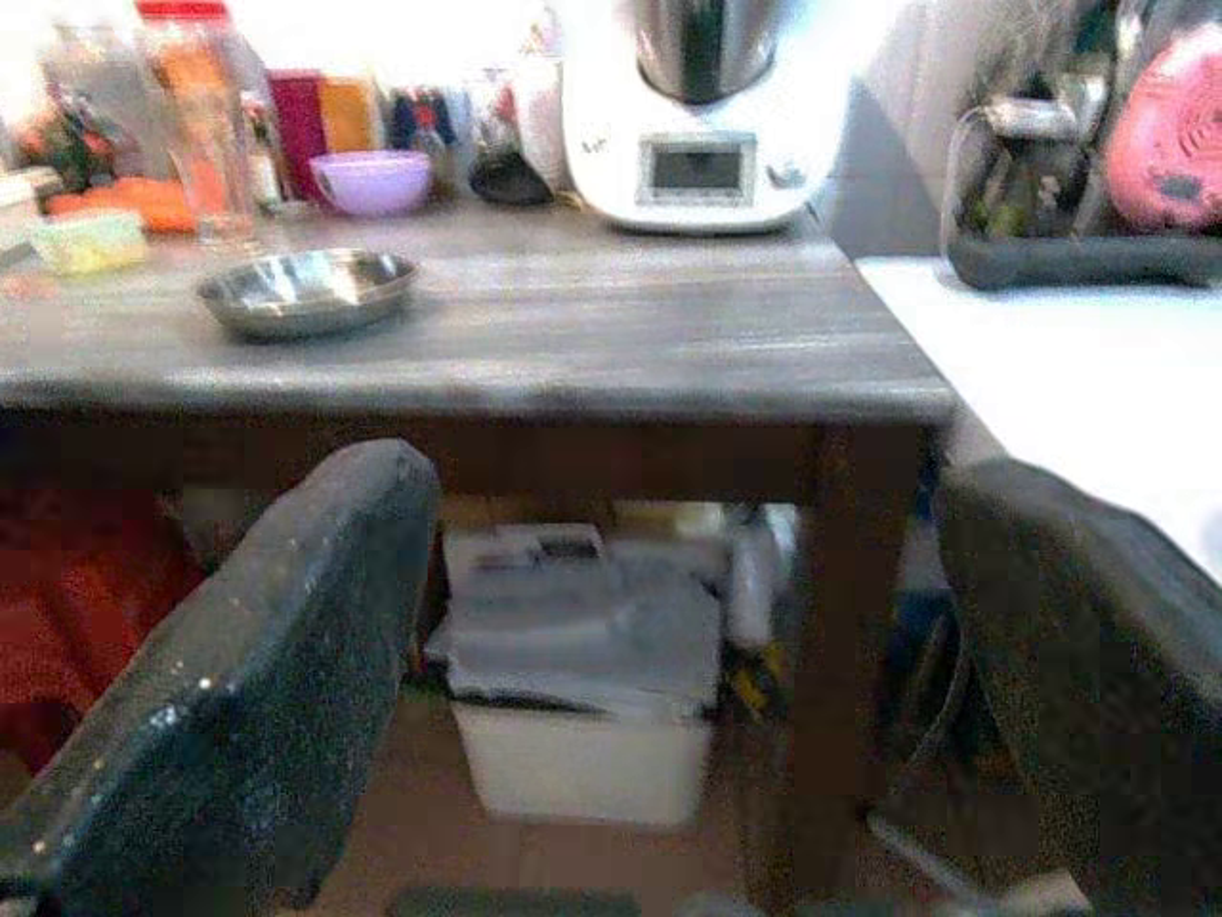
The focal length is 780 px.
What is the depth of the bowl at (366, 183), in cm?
89.0
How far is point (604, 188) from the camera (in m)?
0.789
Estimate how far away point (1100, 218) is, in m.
0.689
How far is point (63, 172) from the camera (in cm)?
93.1
